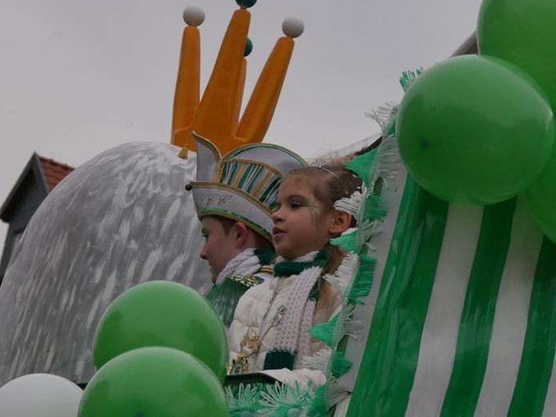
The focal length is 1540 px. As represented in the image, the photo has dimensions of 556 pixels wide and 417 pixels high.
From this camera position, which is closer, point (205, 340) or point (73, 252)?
point (205, 340)

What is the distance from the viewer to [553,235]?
3164mm

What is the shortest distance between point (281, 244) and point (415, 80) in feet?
4.48

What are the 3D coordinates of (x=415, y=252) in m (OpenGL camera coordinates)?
(0.29, -0.09, -3.18)

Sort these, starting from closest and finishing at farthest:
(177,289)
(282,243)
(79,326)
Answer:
1. (177,289)
2. (282,243)
3. (79,326)

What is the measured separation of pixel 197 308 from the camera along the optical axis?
11.7 feet

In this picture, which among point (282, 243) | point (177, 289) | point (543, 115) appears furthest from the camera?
point (282, 243)

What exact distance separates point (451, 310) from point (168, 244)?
2455 millimetres

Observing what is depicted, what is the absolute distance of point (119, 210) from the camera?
5.60m

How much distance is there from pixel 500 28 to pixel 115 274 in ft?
8.55

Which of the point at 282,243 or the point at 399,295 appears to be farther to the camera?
the point at 282,243

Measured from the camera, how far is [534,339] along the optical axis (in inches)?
128

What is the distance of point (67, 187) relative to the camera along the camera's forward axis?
19.1ft

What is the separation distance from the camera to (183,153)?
592cm

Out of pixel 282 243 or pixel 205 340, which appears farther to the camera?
pixel 282 243

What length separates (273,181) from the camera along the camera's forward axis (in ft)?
16.4

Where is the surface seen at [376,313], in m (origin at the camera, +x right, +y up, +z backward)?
(0.20, -0.22, -3.18)

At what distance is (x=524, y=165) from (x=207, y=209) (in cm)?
213

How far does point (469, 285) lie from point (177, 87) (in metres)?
3.59

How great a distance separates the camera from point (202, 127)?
6221 mm

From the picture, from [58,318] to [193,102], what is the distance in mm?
1455

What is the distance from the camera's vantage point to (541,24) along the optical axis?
124 inches

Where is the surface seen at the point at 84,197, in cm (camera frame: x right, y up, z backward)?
(-71, 4, -567)
